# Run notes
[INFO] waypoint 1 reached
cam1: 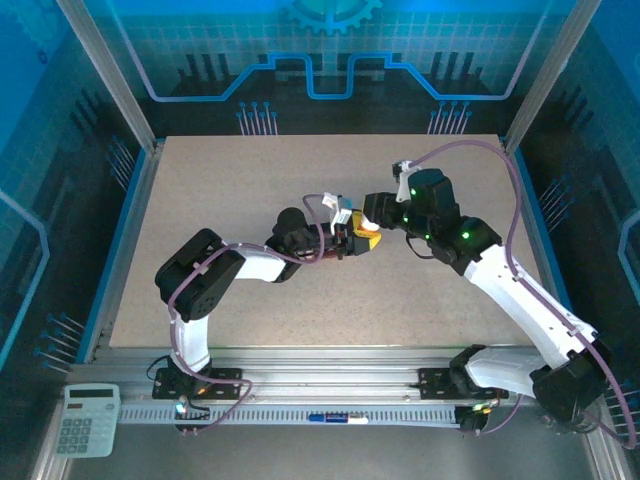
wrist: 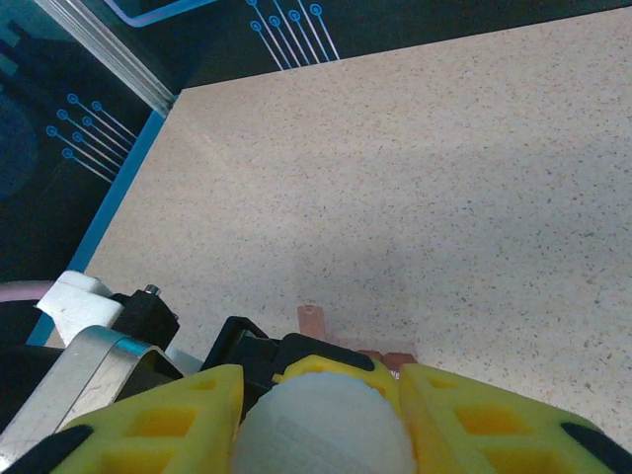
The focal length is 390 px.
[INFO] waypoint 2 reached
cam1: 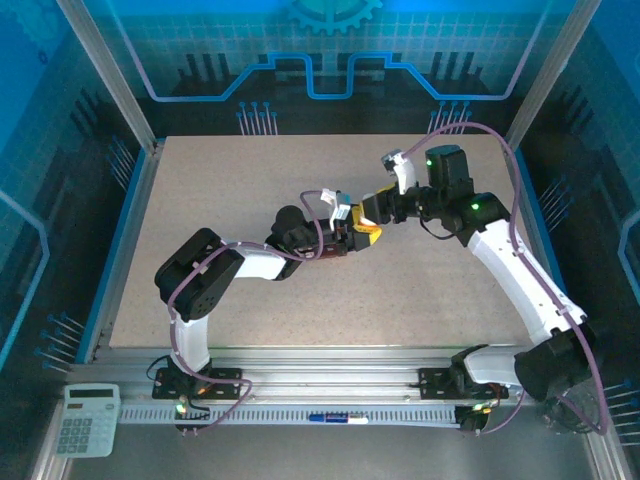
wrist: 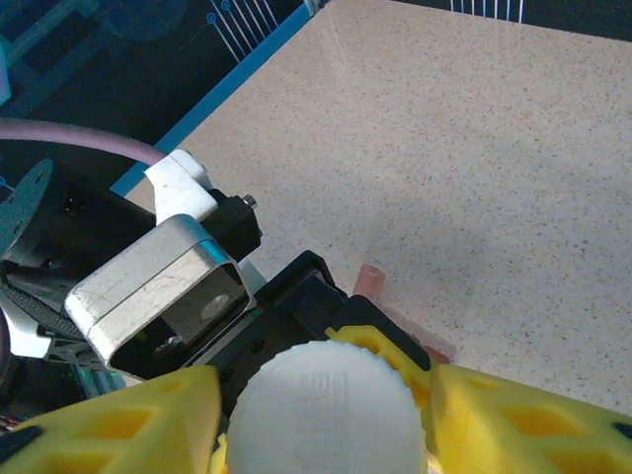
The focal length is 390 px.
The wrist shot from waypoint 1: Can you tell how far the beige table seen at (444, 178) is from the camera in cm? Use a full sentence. The estimated depth of the beige table seen at (444, 178) from the camera is 42.6cm.
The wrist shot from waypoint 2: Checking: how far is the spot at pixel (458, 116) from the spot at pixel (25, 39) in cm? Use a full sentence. Between the spot at pixel (458, 116) and the spot at pixel (25, 39), the distance is 61.3cm.
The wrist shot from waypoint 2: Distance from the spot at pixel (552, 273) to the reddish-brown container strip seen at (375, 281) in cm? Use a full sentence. Measured point to point, the reddish-brown container strip seen at (375, 281) and the spot at pixel (552, 273) are 16.6cm apart.
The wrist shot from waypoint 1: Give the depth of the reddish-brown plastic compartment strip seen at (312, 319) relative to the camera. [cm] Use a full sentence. The reddish-brown plastic compartment strip seen at (312, 319) sits 37.5cm from the camera.
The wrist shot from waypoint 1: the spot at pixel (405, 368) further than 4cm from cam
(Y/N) Y.
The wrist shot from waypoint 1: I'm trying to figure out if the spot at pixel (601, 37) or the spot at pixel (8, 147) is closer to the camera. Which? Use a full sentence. Checking the spot at pixel (601, 37) against the spot at pixel (8, 147), the one with less depth is the spot at pixel (601, 37).
